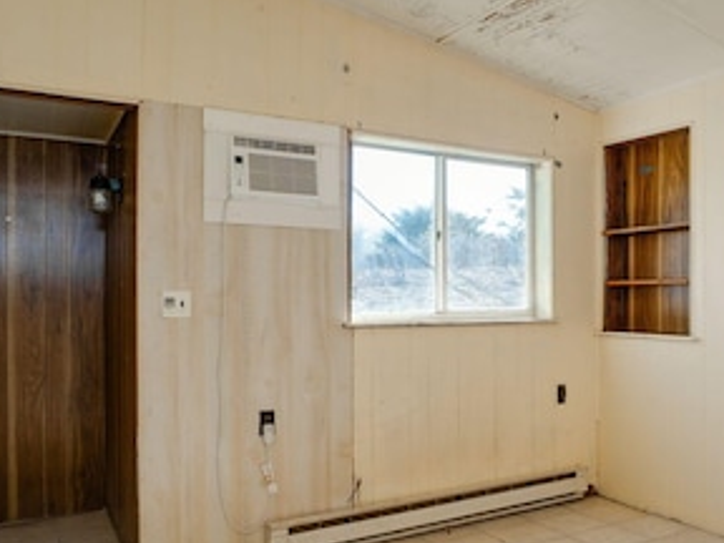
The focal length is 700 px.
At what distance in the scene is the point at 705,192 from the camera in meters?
3.62

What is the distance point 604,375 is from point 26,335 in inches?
137

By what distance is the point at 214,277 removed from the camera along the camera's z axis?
358 centimetres

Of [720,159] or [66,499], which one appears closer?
[720,159]

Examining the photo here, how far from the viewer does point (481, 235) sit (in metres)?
4.27

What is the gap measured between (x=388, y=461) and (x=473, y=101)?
6.95 ft

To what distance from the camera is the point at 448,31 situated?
3819mm

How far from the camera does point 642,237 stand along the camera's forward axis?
433 centimetres

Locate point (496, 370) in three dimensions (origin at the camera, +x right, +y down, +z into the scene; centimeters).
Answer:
(82, 60, 415)

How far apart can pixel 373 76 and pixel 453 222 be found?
944 mm

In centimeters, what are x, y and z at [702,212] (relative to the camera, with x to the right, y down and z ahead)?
(190, -34, 363)

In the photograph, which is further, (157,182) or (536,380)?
(536,380)

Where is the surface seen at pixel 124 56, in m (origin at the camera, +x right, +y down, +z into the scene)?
(-1.00, -0.95, 3.45)

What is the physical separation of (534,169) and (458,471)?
195 cm

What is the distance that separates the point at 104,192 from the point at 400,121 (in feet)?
5.60

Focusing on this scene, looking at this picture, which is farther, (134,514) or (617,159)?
(617,159)

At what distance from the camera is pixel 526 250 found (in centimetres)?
442

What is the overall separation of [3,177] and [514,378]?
3192mm

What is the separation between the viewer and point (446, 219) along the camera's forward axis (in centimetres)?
416

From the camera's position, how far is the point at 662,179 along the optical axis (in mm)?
4154

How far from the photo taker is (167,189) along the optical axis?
11.6 ft
